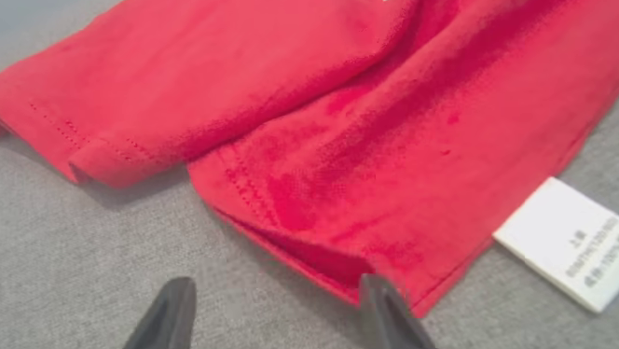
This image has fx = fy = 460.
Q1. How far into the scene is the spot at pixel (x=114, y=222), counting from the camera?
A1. 156 millimetres

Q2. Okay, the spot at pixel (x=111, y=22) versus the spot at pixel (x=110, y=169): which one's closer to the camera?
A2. The spot at pixel (x=110, y=169)

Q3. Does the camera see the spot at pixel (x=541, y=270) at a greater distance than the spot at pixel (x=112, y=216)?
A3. No

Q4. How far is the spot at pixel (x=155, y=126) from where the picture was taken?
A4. 154 millimetres

